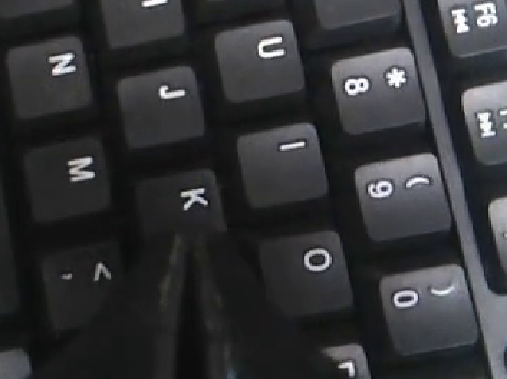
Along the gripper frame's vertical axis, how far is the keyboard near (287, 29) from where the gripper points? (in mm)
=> up by 46mm
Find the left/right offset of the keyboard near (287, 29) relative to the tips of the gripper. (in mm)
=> right by 18mm
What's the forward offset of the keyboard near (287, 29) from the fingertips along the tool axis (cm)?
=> 2cm
